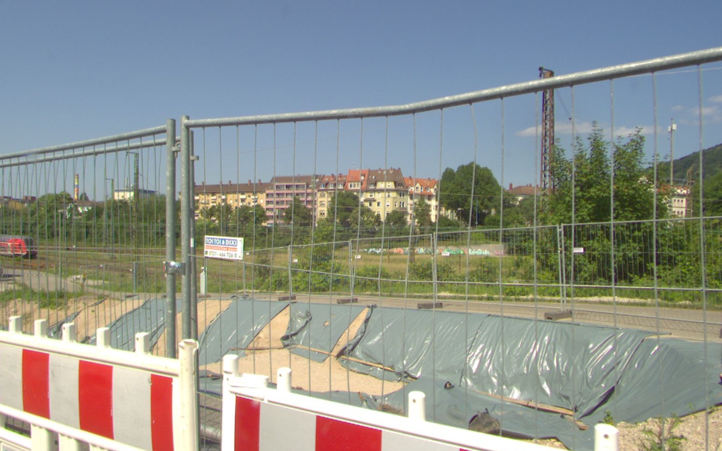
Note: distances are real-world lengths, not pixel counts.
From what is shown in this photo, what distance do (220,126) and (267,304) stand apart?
1554 cm

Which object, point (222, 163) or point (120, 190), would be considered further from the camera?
point (120, 190)

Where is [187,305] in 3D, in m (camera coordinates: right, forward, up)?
(-7.79, 20.97, -3.44)

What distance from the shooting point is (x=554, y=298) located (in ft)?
49.4

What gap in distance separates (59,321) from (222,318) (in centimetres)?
1103

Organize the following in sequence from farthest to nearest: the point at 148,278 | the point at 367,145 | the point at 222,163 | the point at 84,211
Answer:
the point at 148,278
the point at 84,211
the point at 222,163
the point at 367,145

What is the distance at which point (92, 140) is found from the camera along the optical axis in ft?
8.16

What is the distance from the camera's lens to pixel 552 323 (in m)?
10.1

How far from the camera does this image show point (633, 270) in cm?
1517

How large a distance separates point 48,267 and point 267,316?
65.9m

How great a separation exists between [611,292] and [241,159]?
15.0 meters

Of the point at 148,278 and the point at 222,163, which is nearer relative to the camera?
the point at 222,163

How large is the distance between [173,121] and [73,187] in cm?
85

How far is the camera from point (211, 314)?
1874 centimetres

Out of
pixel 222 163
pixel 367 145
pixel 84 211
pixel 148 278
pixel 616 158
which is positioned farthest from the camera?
pixel 148 278

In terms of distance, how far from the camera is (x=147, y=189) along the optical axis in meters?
2.63

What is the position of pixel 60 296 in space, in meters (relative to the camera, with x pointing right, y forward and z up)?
(-17.78, 27.26, -4.01)

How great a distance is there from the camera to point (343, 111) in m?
1.82

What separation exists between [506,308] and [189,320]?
1256cm

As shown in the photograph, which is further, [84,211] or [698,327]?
[698,327]

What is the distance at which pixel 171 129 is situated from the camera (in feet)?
7.18

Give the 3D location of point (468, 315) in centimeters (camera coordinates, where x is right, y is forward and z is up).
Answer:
(249, 1146, -203)

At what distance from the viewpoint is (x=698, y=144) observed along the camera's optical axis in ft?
3.87
